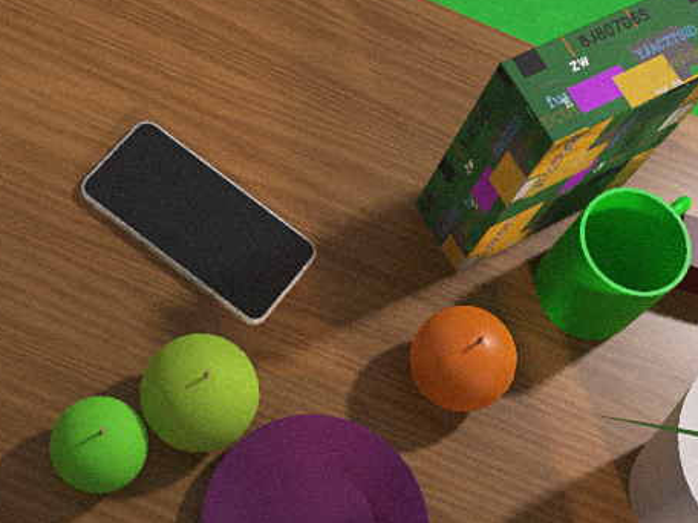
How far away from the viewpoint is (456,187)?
905 millimetres

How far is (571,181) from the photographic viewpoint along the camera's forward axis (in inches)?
35.09

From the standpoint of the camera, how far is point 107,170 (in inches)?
36.43

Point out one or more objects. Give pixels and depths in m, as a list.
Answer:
- box [573, 123]: 0.785 m
- phone [199, 222]: 0.925 m

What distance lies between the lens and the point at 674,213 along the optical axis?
0.911 metres

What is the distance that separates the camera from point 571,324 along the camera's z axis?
0.948 metres

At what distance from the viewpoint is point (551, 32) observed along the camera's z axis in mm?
2040

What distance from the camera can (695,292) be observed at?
0.990 meters

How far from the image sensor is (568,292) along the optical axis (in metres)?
0.923
